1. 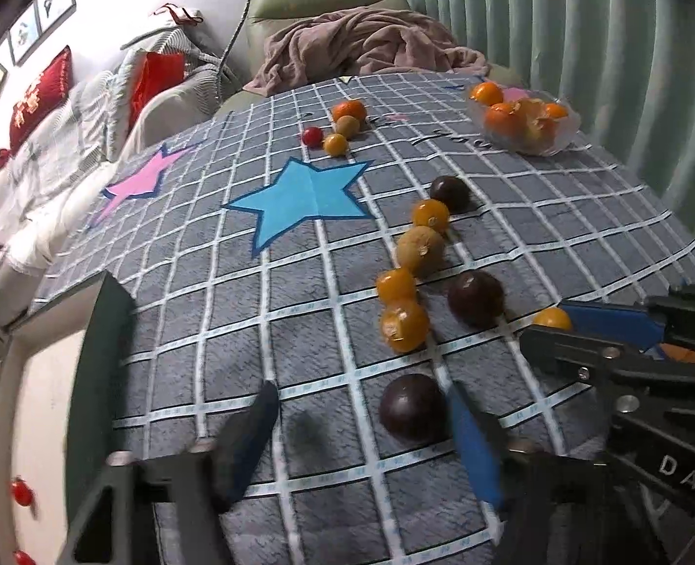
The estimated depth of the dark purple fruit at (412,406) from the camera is 4 inches.
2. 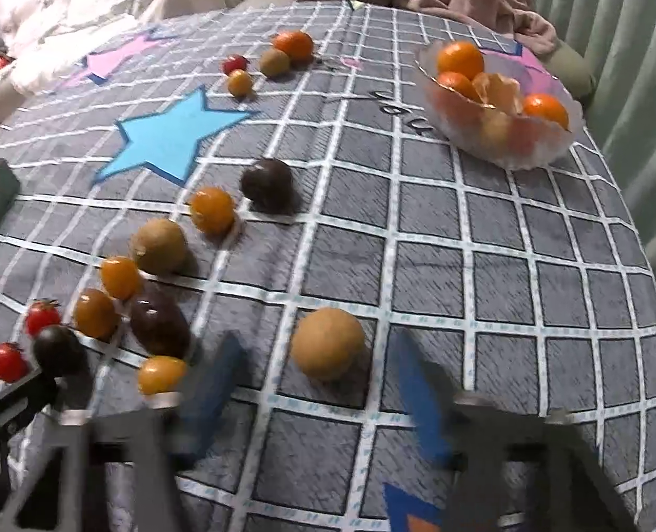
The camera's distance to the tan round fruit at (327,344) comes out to 4 inches.
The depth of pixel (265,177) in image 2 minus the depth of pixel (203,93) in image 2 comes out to -3 inches.
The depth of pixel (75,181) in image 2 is 7 inches.
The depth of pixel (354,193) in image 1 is 9 inches.
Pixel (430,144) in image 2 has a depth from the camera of 8 inches.
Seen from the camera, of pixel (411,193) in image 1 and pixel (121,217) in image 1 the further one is pixel (121,217) in image 1.
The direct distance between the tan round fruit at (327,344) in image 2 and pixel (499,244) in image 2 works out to 4 inches.
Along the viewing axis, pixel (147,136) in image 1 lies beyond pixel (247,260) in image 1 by 19 inches.
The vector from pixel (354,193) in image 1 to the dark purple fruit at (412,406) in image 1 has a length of 7 inches.
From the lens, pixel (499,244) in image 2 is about 6 inches away.
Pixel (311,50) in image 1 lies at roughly 26 inches from the camera.
